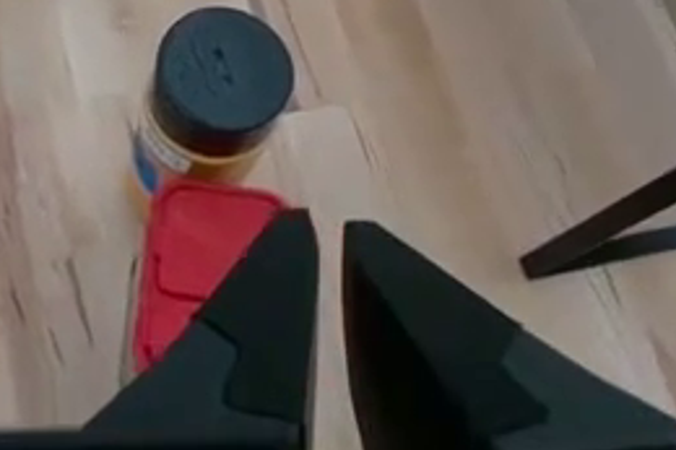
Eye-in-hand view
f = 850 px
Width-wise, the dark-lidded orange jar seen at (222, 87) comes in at 4.0 cm.
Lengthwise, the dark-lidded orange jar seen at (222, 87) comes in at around 5.7 cm.
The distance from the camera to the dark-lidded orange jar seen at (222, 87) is 26.5 cm.
